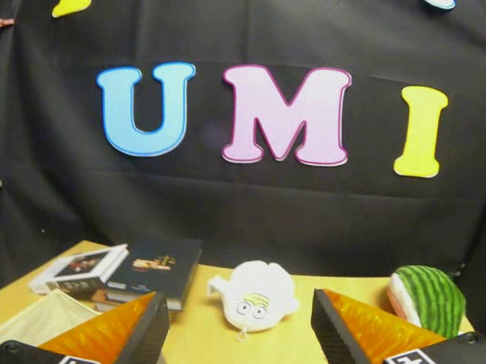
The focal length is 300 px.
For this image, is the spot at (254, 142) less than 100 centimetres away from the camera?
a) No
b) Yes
b
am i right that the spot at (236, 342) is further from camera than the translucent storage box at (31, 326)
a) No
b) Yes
b
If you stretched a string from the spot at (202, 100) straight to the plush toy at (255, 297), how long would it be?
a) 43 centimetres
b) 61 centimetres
b
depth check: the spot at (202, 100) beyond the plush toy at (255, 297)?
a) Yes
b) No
a
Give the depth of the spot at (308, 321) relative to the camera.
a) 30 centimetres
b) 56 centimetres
b
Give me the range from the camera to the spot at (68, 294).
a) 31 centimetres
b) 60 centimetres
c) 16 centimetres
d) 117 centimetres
b
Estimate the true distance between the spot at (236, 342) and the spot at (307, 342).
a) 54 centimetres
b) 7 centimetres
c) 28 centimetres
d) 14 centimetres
d
